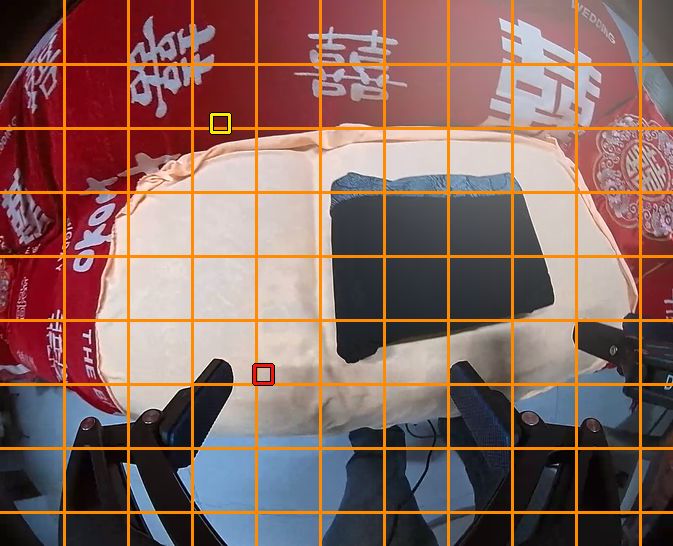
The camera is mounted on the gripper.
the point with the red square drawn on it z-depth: 324mm
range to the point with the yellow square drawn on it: 381mm
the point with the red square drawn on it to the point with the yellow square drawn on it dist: 445mm
